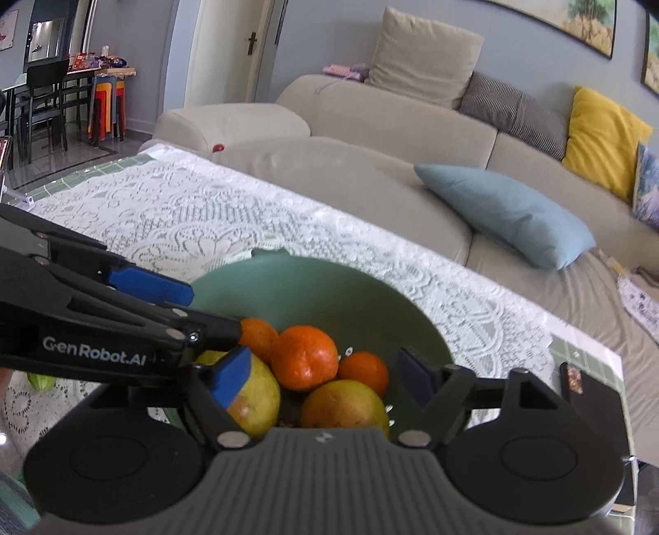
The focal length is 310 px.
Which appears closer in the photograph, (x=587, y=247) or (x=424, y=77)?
(x=587, y=247)

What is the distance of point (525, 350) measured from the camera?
0.346m

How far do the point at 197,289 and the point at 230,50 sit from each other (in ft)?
9.740

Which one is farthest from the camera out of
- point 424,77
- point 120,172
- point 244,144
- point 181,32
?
point 181,32

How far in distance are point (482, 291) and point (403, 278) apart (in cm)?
14.3

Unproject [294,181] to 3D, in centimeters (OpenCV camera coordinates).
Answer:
(-6.8, -21.2, 66.1)

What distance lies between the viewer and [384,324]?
0.832ft

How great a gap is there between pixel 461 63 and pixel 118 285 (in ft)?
4.597

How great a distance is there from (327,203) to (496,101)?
3.148ft

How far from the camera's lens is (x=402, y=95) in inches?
43.80

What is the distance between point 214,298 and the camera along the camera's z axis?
228mm

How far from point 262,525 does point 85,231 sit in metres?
0.491

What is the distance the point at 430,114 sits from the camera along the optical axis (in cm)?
106.6

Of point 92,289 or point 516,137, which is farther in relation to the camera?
point 516,137

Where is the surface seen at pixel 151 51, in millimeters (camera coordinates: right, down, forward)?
(-1403, -1828, 1684)

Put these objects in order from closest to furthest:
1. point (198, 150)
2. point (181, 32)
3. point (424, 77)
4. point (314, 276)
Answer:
point (314, 276)
point (198, 150)
point (424, 77)
point (181, 32)

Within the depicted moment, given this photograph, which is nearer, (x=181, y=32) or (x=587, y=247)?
(x=587, y=247)

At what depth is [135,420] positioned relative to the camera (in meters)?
0.054

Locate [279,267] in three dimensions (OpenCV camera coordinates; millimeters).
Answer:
(-38, -9, 257)

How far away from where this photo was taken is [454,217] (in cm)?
68.4

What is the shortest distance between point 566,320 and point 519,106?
95.3cm

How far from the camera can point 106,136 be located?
2003 millimetres

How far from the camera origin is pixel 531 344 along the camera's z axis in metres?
0.361
